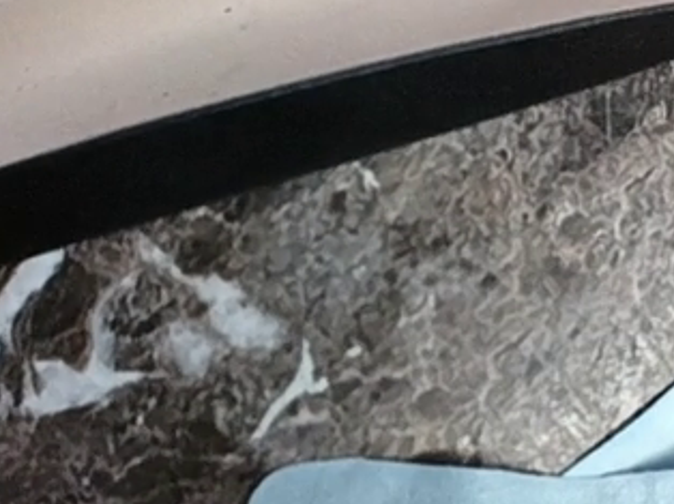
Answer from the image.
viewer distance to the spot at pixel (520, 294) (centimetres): 12.4
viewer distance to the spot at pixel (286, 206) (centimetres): 12.0
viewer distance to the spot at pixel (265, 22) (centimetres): 11.5
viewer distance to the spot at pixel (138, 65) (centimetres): 11.2
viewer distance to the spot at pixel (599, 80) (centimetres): 8.2
